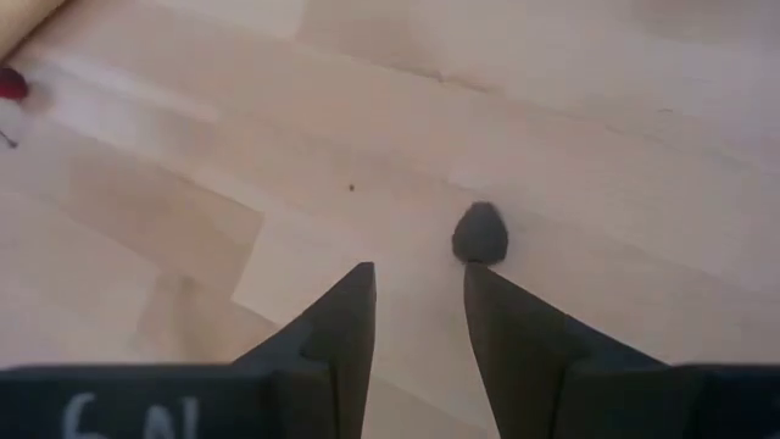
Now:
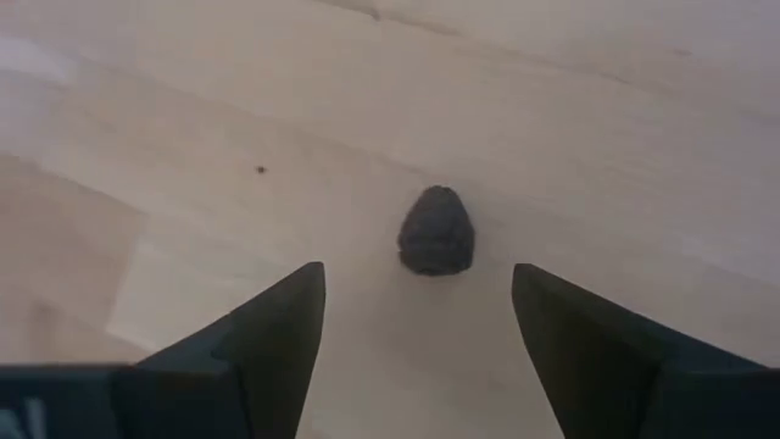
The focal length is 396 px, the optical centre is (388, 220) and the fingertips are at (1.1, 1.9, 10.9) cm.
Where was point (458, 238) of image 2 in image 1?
[495, 239]
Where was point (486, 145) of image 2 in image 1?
[520, 172]
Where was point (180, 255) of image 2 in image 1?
[289, 246]
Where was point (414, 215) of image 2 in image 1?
[463, 221]
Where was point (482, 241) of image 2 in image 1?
[515, 242]
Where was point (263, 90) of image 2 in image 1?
[355, 131]
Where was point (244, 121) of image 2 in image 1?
[340, 152]
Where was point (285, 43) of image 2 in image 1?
[372, 98]
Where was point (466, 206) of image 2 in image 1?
[502, 216]
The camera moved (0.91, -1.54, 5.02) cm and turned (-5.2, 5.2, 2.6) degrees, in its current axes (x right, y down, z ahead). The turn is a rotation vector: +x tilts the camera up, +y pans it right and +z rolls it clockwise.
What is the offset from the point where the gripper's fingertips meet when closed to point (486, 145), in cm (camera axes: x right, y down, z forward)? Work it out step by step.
Same point in image 1: (520, 172)
Lens distortion: small, but the shift is too small to rely on once the turn is undone
Estimated depth ≈ 13.3 cm
Right of the camera = (x - centre x) · depth / focal length = (486 - 388) · 13.3 / 396 = 3.3 cm
Down from the camera = (y - centre y) · depth / focal length = (145 - 220) · 13.3 / 396 = -2.5 cm
Offset = (right, down, depth) - fingertips = (3.3, -2.5, 13.3) - (1.1, 1.9, 10.9) = (2.2, -4.4, 2.4) cm
Between the fingers? no
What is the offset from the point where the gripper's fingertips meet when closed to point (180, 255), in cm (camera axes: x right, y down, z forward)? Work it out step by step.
Same point in image 1: (289, 246)
Lens distortion: small
Corrected for the turn = (289, 246) rotated by (5.2, -5.2, -2.6) degrees = (251, 216)
Disparity in x = 251 - 180 = 71 px
Pixels from centre = 251 - 388 = -137 px
Depth = (focal length · move right - pixels from centre · move ahead) / disparity = (396 · 0.91 - (-137) · 5.02) / 71 = (360.36 - (-687.74)) / 71 = 1048.1 / 71 = 14.8 cm
Right of the camera = (x - centre x) · depth / focal length = (180 - 388) · 14.8 / 396 = -7.8 cm
Down from the camera = (y - centre y) · depth / focal length = (255 - 220) · 14.8 / 396 = 1.3 cm
Offset = (right, down, depth) - fingertips = (-7.8, 1.3, 14.8) - (1.1, 1.9, 10.9) = (-8.9, -0.6, 3.9) cm
Between the fingers? no
